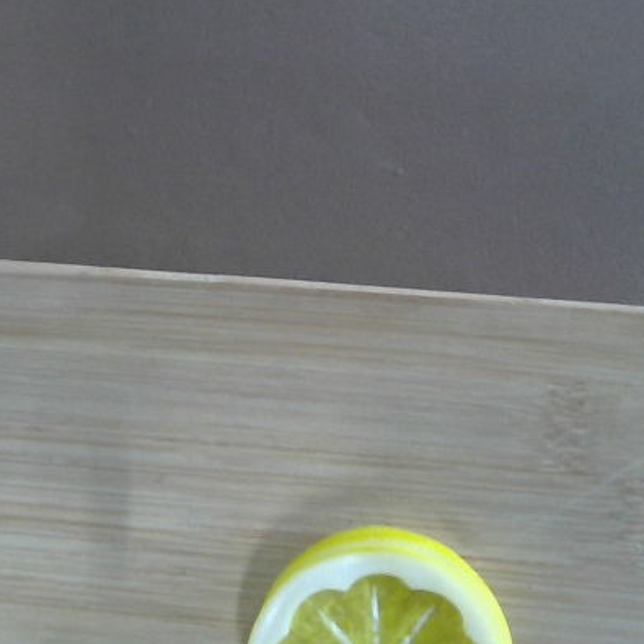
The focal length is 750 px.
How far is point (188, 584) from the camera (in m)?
0.192
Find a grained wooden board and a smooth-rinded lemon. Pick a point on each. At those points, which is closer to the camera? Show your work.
Grained wooden board: at (163, 432), depth ≈ 19.3 cm
Smooth-rinded lemon: at (380, 612), depth ≈ 17.2 cm
Compare the depths: 17.2 < 19.3
Closer to the camera: smooth-rinded lemon
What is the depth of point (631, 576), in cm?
18.6
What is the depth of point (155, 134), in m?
0.215
